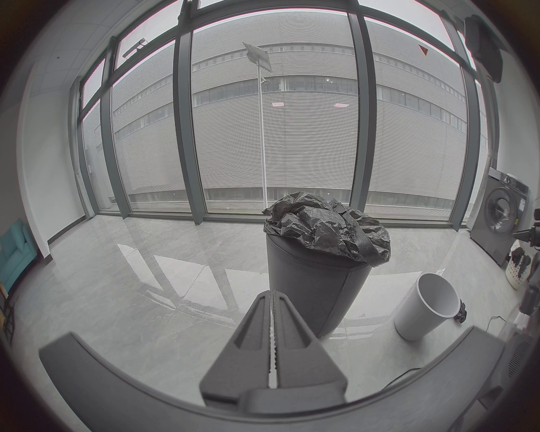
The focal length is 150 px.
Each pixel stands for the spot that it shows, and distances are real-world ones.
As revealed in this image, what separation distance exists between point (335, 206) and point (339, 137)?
814 mm

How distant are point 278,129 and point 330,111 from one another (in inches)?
15.88

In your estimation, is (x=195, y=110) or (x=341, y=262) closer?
(x=341, y=262)

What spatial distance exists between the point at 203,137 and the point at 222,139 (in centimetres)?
18.5

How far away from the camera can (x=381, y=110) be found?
2.486 feet

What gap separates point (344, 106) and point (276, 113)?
19.65 inches

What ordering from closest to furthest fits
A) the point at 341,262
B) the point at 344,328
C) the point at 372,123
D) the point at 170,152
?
the point at 341,262
the point at 344,328
the point at 372,123
the point at 170,152

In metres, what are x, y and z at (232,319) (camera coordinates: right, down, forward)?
(-0.162, 0.440, 0.532)

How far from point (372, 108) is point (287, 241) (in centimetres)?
110.2

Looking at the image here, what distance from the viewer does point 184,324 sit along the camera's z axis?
1.618 ft

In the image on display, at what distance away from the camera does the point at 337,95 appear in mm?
788

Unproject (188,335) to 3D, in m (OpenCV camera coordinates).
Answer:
(-0.339, 0.497, 0.451)

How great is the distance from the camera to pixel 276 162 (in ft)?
3.573

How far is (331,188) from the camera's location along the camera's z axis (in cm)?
109.4

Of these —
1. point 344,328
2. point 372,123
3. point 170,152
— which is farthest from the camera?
point 170,152

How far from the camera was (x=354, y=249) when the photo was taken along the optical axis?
0.863 ft

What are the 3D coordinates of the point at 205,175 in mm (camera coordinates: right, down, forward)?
(-581, -367, 1225)

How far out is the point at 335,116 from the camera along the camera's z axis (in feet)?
2.824

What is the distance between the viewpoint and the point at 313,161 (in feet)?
3.400

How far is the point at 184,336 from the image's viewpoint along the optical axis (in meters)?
0.445

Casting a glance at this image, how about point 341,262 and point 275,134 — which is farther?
point 275,134

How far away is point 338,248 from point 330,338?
18.81 inches

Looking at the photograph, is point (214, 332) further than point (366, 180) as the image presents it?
No
